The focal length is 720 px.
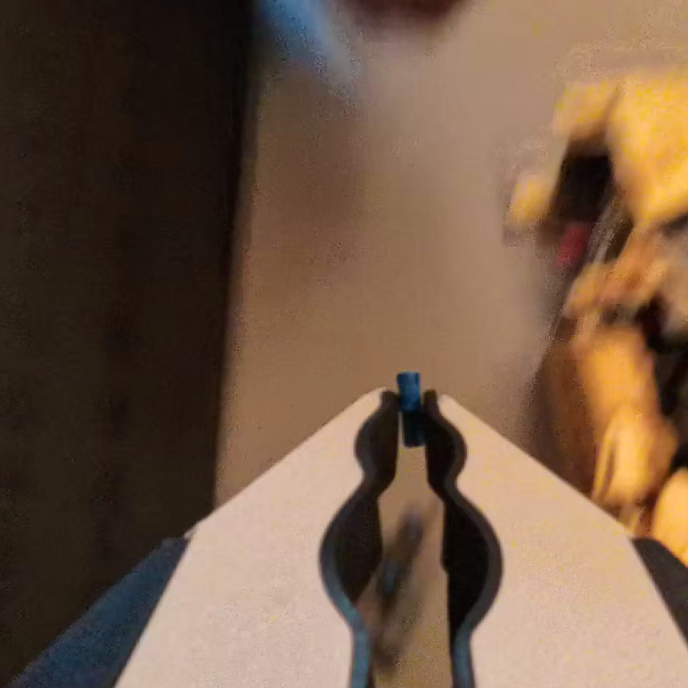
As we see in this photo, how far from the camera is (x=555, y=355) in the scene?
225 mm

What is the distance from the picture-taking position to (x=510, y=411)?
23.3cm

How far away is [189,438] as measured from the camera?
8.57 inches

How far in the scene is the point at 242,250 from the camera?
27.2 centimetres

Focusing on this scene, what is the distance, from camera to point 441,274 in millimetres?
263

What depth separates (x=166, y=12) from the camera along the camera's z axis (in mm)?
302

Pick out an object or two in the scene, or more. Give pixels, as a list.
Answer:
- small blue pin (408, 397)

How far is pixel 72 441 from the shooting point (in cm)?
21.0

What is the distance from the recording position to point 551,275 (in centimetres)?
26.1
